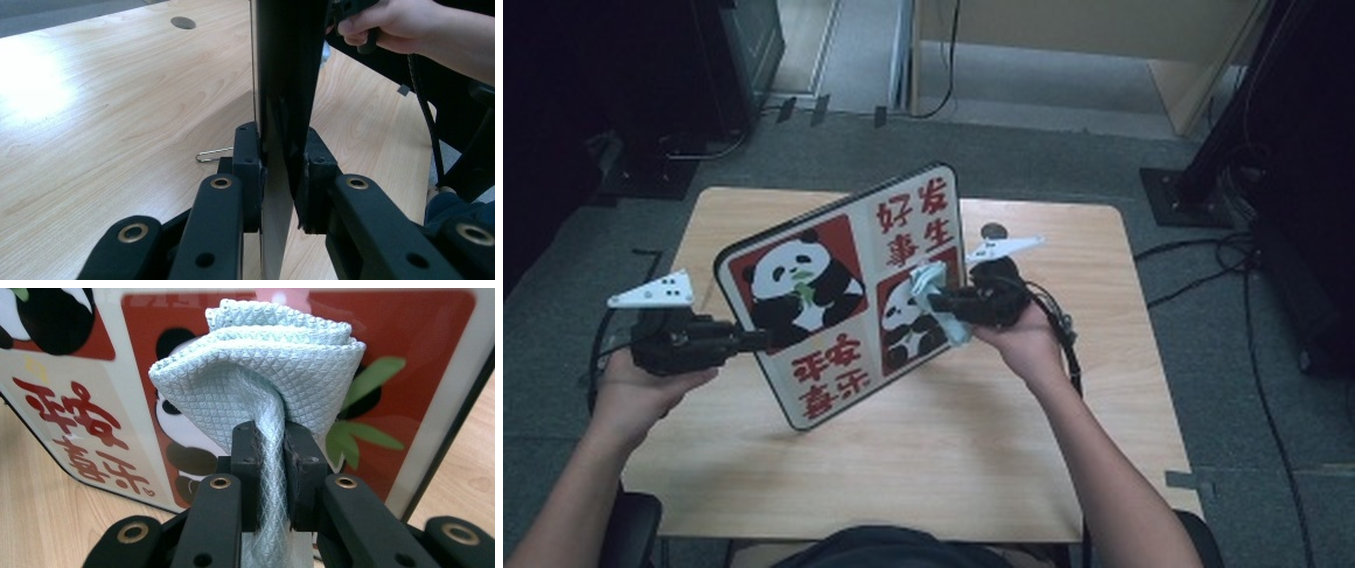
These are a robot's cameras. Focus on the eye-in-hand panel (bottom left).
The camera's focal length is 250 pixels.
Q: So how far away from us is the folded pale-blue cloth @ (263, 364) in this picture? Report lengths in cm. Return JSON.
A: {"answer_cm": 8.2}
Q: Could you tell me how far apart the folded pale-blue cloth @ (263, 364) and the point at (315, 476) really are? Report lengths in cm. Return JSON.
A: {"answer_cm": 3.9}
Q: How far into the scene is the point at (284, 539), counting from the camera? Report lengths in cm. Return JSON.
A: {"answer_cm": 8.1}
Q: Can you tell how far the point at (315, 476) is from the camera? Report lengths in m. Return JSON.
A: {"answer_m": 0.075}
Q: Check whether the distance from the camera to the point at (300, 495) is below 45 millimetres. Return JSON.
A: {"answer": false}
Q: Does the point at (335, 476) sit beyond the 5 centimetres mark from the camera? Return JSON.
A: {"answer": true}
